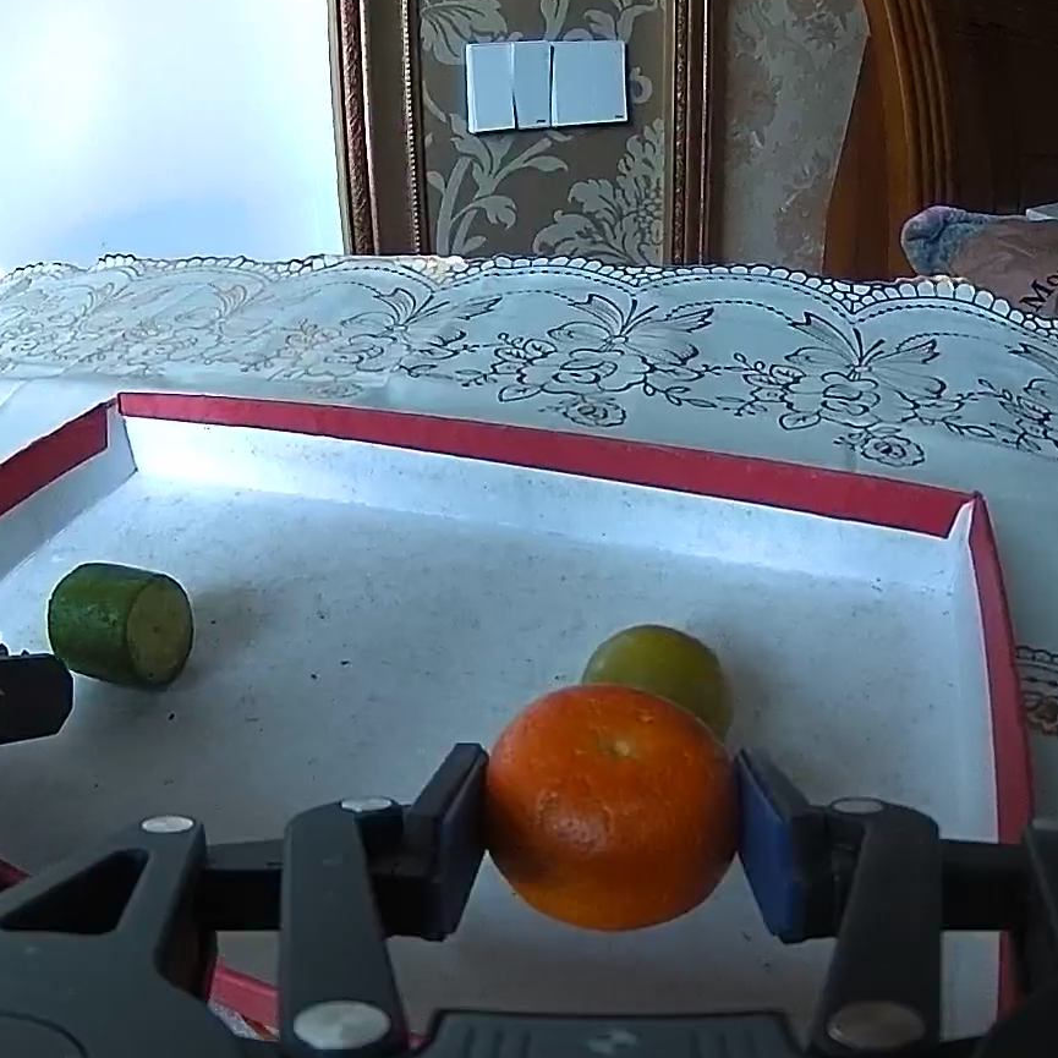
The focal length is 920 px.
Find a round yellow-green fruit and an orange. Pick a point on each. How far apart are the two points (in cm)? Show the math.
Round yellow-green fruit: pixel (673, 664), depth ~ 19.1 cm
Orange: pixel (612, 807), depth ~ 12.0 cm
Difference in the image plane ~ 1.7 cm
Depth difference = 19.1 - 12.0 = 7.1 cm
Distance = sqrt(difference in the image plane**2 + depth difference**2) = sqrt(1.7**2 + 7.1**2) = 7.3 cm
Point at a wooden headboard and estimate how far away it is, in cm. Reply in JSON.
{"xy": [1013, 80], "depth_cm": 104.3}
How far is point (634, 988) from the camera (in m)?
0.159
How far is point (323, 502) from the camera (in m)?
0.307
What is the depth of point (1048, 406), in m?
0.393
